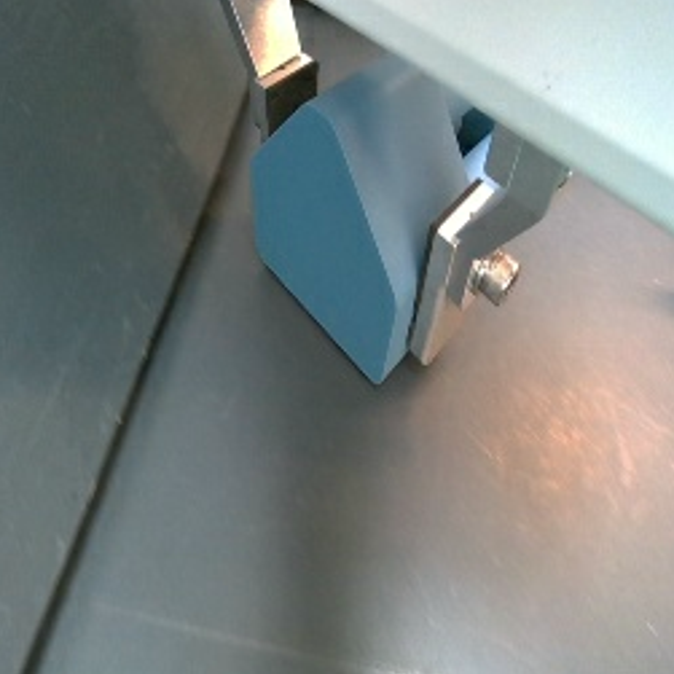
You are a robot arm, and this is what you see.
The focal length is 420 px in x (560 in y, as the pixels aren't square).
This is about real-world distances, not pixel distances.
Give me the direct distance from pixel <347, 213> to pixel <132, 661>. A rough figure will do. Reply in plain English.
Answer:
That's roughly 4 inches.
What's the camera depth reading for pixel <347, 213>? A rough figure will do. Reply in plain English.
Answer:
Somewhere near 5 inches.
I'd like the distance from the camera to pixel <457, 253>. A rough figure will do. Reply in plain English.
Answer:
The camera is 4 inches from pixel <457, 253>.
From the camera, how far is pixel <132, 661>? A rough figure will do. Reply in plain English.
Answer:
Pixel <132, 661> sits about 4 inches away.
Give me the depth of pixel <218, 130>. A rough figure will do. Reply in plain English.
Answer:
Looks like 7 inches.
Tell me how far into the scene pixel <205, 38> sits, measured from the camera. A rough figure will do. Reply in plain English.
Answer:
Roughly 7 inches from the viewpoint.
How far back from the lens is pixel <33, 38>? A rough figure will do. Reply in plain English.
Answer:
That's 5 inches.
